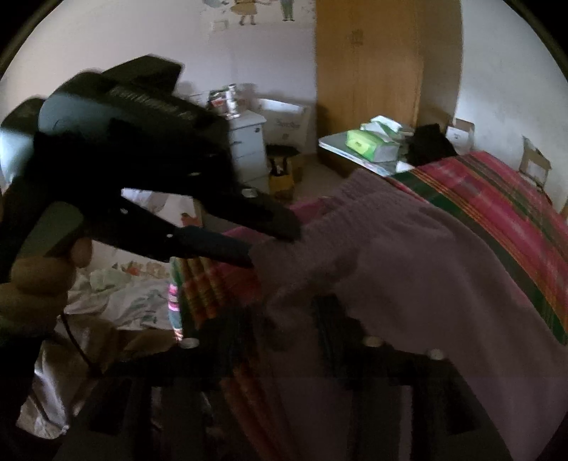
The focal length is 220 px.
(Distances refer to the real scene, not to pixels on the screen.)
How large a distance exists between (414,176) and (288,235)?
0.732 feet

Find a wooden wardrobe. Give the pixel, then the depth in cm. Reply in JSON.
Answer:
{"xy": [369, 64], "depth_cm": 82.0}

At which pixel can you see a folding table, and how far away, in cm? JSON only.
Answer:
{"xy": [334, 145], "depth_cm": 61.0}

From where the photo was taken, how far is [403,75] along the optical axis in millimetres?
702

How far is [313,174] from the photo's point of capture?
152.4 cm

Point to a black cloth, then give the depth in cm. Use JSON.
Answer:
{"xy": [433, 142], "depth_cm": 50.0}

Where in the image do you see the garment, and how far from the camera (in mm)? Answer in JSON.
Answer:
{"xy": [408, 255], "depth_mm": 106}

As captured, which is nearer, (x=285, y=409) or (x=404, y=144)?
(x=285, y=409)

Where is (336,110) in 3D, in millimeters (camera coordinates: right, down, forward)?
(355, -893, 1239)

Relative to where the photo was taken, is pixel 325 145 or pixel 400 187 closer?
pixel 400 187

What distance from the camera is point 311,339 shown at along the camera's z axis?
9.9 centimetres

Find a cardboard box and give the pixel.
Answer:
(536,163)

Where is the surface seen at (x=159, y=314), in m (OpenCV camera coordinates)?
(-0.258, 0.147, 0.388)

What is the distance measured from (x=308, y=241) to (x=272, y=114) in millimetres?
1229

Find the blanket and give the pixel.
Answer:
(497, 199)

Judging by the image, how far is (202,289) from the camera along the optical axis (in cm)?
14.8

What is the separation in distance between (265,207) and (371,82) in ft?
4.157

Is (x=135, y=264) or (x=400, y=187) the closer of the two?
(x=400, y=187)

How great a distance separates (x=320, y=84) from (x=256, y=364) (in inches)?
65.35

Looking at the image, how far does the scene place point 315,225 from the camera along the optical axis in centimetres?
12.6

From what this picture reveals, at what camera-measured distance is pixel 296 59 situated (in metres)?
1.087

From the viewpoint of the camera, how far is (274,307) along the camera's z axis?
10.8cm

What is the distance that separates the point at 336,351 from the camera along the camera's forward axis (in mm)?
71
